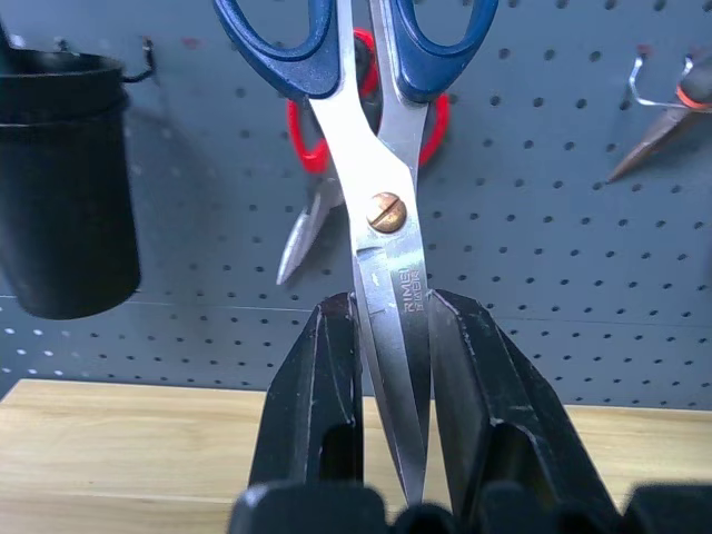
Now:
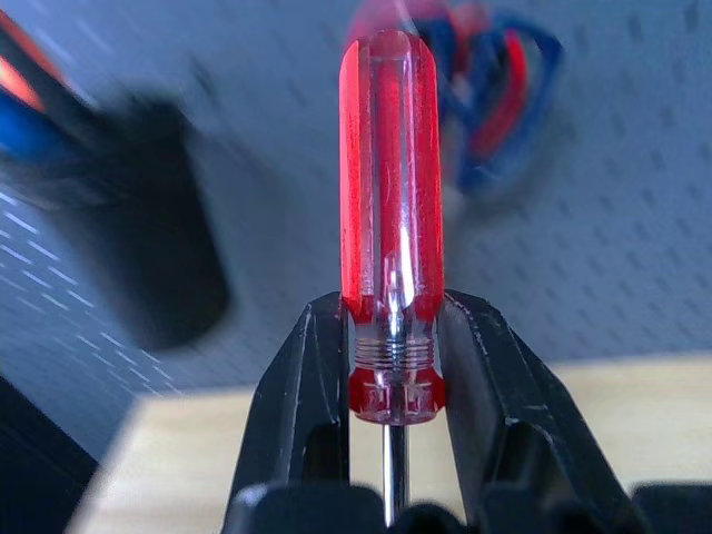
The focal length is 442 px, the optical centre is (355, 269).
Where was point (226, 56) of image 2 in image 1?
[173, 35]
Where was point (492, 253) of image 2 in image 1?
hidden
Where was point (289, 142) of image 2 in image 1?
[220, 131]
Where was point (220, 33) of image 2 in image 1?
[171, 13]
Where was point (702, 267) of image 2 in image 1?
[567, 314]
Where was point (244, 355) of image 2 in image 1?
[137, 340]
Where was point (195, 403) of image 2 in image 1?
[73, 385]
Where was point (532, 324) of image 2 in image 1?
hidden
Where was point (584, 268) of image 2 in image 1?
hidden
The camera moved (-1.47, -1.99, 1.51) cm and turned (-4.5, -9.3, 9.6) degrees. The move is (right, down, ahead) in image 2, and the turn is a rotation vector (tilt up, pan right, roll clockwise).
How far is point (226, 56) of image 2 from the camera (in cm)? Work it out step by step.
Match in image 1: (173, 35)
Lens distortion: small
With the camera's turn undone = (173, 35) rotated by (4.5, 9.3, -9.6) degrees = (208, 32)
Disparity in y = 32 - 56 = -24 px
Pixels from centre = 32 - 269 = -237 px
Depth = (focal length · move down - pixels from centre · move ahead) / disparity = (442 · (-1.99) - (-237) · 1.51) / (-24) = (-879.58 - (-357.87)) / (-24) = -521.71 / (-24) = 21.7 cm
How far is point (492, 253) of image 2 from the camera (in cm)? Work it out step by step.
Match in image 1: hidden, so can't triangulate
Estimated depth ≈ 28.3 cm
